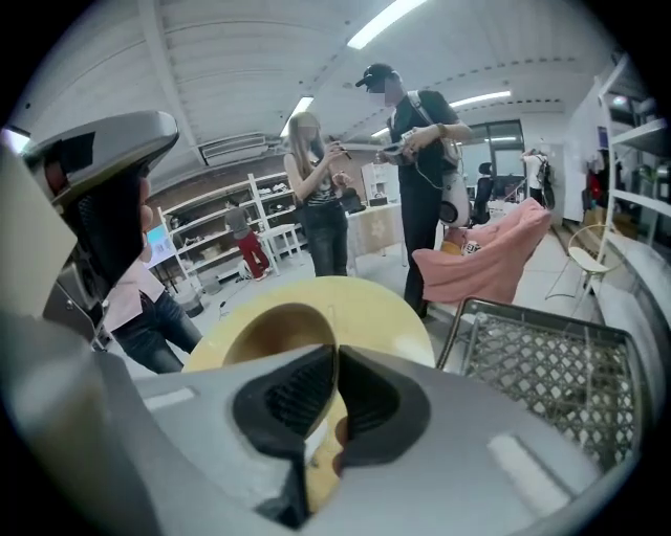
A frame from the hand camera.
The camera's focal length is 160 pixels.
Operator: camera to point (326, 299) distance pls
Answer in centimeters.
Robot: 44.7 centimeters.
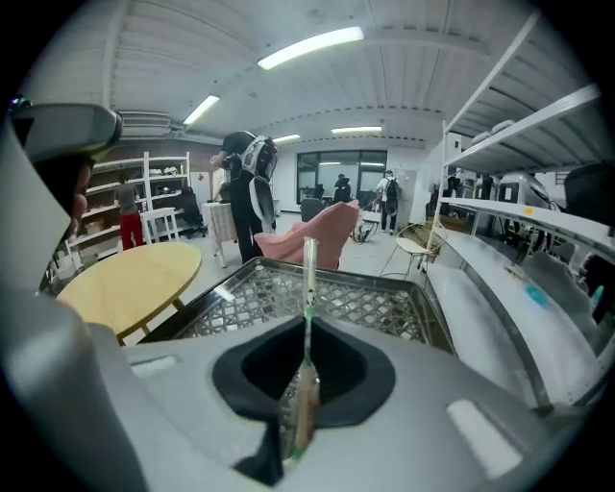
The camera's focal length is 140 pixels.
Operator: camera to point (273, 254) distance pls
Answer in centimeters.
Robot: 99.4 centimeters.
